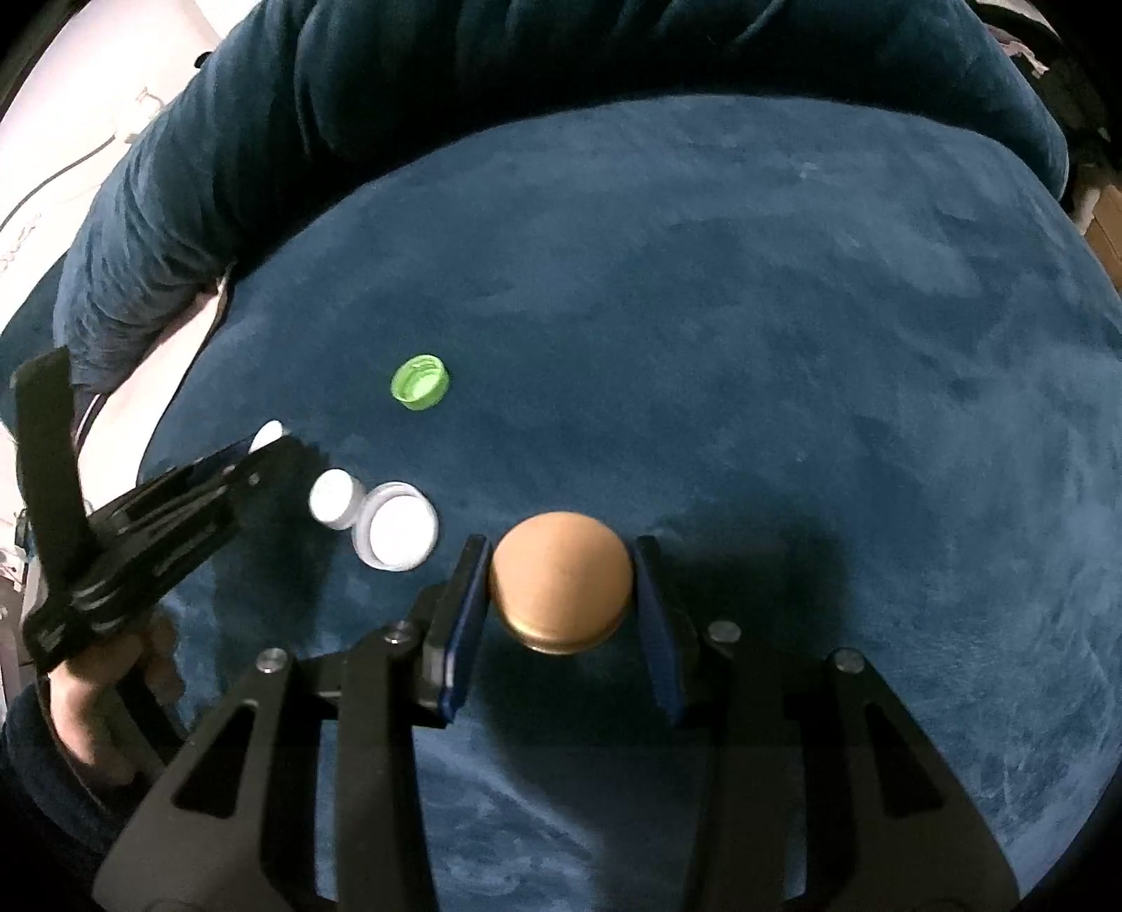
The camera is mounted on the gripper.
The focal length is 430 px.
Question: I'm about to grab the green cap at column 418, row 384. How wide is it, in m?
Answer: 0.030

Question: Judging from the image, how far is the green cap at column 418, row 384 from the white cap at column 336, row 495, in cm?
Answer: 7.2

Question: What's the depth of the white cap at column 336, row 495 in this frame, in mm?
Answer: 196

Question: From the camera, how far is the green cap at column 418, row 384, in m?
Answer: 0.216

